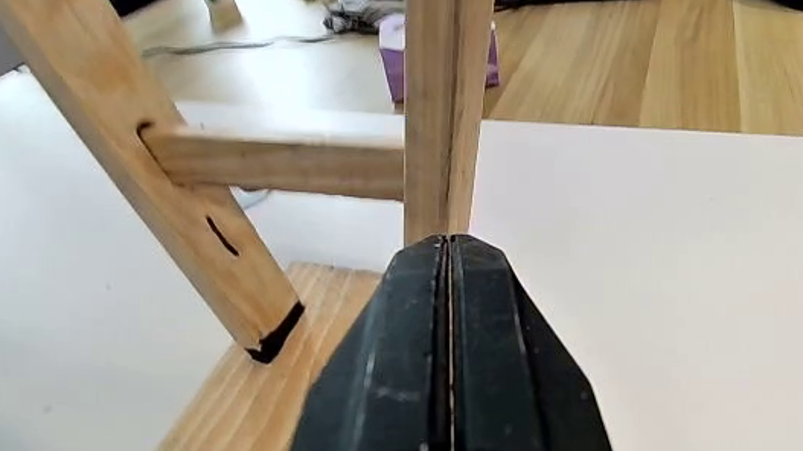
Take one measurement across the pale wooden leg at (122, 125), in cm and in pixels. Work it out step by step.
Real size ≈ 3.6 cm
Edges: (89, 149), (166, 95)
Apparent size = sqrt((166 - 89)^2 + (149 - 95)^2) = 94 px
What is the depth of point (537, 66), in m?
0.533
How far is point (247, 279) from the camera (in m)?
0.243
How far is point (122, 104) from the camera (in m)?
0.179
